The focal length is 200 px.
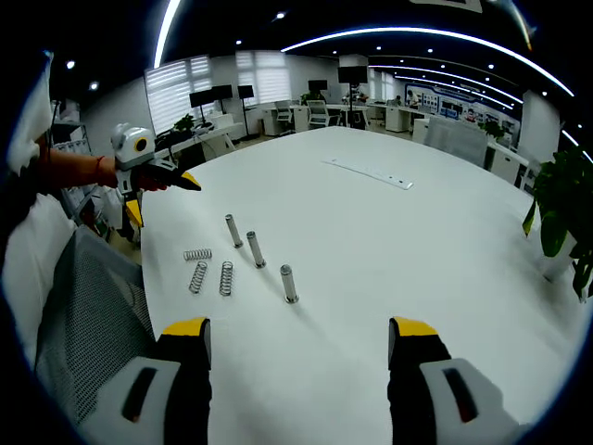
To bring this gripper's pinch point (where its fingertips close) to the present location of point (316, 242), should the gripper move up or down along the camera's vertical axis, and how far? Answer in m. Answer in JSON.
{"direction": "up", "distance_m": 0.042}

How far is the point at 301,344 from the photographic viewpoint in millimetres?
183

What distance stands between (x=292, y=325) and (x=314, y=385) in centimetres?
7.4

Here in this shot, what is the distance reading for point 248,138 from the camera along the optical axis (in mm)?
4535

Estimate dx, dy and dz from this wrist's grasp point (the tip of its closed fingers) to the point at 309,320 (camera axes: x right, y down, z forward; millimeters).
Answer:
(6, 42, 81)

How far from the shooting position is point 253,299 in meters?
0.23

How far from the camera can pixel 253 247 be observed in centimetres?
25.2

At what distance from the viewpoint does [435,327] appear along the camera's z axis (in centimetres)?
16.9

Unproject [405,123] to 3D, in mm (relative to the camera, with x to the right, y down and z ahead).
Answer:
(3014, -3036, 4410)

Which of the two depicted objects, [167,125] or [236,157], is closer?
[236,157]

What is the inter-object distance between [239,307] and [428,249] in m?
0.29

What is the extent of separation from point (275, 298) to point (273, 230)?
140 millimetres

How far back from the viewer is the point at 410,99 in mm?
5056

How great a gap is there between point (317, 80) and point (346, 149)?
549.8 cm

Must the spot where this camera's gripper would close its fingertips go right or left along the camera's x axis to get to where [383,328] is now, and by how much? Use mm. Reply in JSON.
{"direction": "right", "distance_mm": 89}

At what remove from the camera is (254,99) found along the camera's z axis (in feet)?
13.62

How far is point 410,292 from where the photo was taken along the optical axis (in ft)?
0.71

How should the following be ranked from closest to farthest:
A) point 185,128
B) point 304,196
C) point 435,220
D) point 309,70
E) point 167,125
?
point 435,220 < point 304,196 < point 185,128 < point 167,125 < point 309,70

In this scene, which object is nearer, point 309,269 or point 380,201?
point 309,269

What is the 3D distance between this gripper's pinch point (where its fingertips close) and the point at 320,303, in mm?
103

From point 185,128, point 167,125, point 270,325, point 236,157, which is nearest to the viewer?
point 270,325

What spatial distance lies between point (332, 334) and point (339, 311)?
3.1 cm

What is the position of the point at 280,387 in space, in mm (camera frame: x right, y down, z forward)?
(-20, 156, 145)

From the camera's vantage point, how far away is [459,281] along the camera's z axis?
209 mm

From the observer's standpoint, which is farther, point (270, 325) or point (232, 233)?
point (232, 233)

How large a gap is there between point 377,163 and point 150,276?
2.180 feet

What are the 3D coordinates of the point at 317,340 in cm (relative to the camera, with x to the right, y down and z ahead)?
(1.8, 11.9, 18.5)
